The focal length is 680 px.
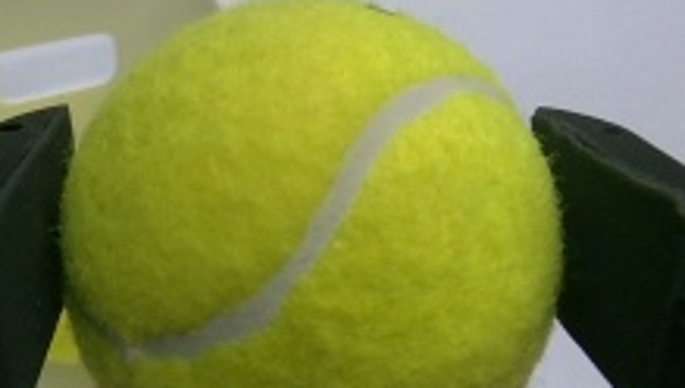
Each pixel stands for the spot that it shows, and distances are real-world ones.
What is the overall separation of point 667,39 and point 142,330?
376 millimetres

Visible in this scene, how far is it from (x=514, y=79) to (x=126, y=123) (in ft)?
0.941

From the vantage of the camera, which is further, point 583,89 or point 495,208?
point 583,89

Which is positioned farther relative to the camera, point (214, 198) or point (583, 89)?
point (583, 89)

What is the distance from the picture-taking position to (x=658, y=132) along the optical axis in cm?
34.4

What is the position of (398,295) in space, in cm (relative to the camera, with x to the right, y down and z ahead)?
(0.6, 1.1, 7.6)

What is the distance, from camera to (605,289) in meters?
0.095

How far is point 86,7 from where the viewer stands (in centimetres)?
19.9

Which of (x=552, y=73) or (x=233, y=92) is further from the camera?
(x=552, y=73)

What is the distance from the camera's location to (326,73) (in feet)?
0.262

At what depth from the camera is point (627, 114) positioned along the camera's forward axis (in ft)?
1.137

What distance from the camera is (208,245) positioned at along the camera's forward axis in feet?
0.251

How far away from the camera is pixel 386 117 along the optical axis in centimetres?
7.8

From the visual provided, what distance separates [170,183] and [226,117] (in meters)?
0.010

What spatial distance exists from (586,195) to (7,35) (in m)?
0.172

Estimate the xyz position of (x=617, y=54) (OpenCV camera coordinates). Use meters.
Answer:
(0.140, -0.071, 0.372)

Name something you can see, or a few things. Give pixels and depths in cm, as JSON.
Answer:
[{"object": "yellow-green tennis ball", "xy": [311, 248], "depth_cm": 7.5}]

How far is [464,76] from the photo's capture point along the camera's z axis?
3.46 inches
